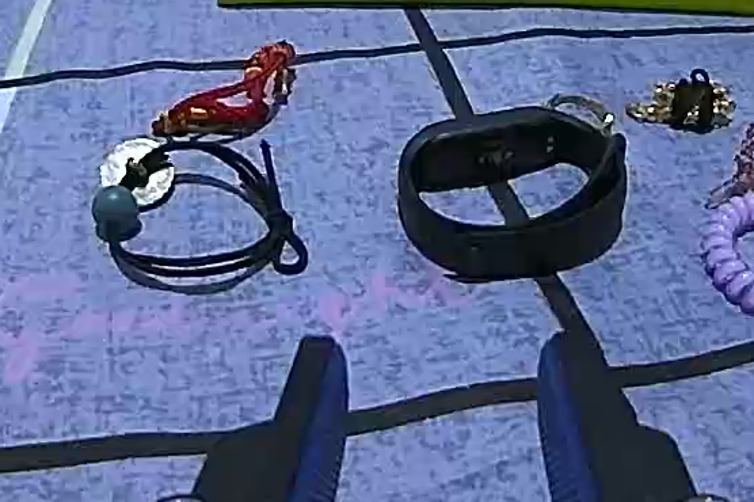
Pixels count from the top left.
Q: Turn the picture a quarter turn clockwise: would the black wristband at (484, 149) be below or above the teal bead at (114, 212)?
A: below
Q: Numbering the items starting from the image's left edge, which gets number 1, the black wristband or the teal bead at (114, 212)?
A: the teal bead
